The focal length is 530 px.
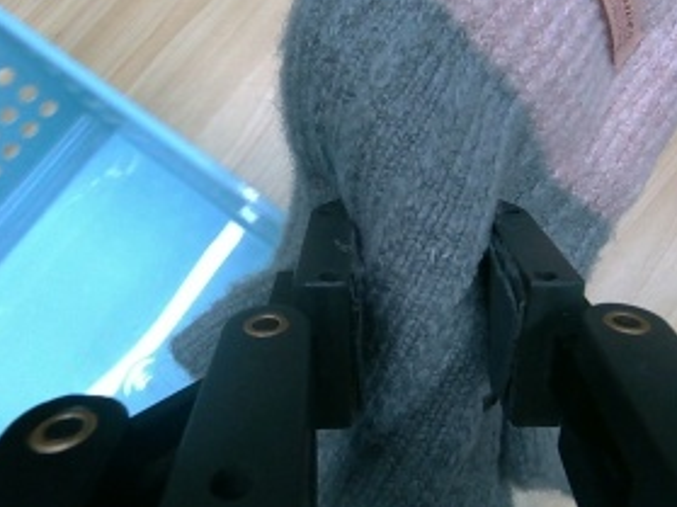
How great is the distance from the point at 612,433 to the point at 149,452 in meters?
0.056

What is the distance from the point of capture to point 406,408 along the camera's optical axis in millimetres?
93

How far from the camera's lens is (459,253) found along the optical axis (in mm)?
90

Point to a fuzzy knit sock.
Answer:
(471, 120)

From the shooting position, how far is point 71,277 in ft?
0.975

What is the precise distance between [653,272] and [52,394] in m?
0.322

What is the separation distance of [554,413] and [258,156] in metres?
0.250

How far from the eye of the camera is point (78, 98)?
0.942 feet

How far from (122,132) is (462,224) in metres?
0.266

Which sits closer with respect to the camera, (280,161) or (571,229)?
(571,229)

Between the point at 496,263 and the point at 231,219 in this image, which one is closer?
the point at 496,263

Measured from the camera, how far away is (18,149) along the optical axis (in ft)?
0.958

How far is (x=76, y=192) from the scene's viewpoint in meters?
0.307

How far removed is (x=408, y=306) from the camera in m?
0.090

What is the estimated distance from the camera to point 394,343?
3.62 inches

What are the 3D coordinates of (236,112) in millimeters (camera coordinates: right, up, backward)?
(-58, 82, -310)

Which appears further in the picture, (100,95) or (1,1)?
(1,1)

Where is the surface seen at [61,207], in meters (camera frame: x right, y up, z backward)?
(-0.154, 0.026, -0.306)
